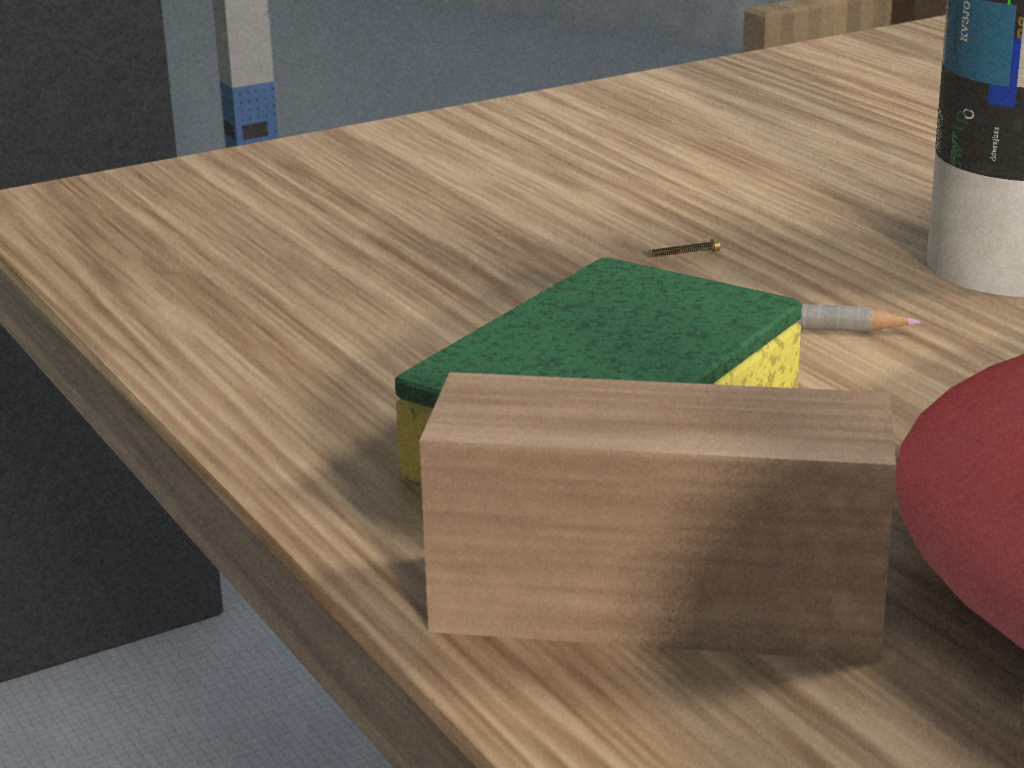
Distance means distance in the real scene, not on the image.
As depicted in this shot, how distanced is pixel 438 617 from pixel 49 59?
109.1cm

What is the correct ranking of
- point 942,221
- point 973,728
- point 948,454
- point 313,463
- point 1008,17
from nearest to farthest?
1. point 973,728
2. point 948,454
3. point 313,463
4. point 1008,17
5. point 942,221

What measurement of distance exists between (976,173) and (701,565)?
24.2cm

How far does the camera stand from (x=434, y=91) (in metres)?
3.263

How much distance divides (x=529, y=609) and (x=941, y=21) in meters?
0.613

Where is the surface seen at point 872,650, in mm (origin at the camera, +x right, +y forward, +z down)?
(81, 410, 60)

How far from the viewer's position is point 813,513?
39.8cm

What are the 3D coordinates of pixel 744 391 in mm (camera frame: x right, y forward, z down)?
(54, 425, 2)

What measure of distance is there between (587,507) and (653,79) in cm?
48.0

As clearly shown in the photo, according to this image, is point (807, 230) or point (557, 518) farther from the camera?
point (807, 230)

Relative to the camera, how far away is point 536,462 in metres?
0.403

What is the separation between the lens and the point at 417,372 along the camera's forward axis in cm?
48.4

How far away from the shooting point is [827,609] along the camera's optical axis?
408 mm

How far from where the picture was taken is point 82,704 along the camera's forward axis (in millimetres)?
1561

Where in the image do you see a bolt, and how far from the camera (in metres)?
[689, 248], 0.643 metres

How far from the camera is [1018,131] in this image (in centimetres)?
58.2

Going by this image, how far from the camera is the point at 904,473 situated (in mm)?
453

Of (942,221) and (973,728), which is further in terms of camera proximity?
(942,221)
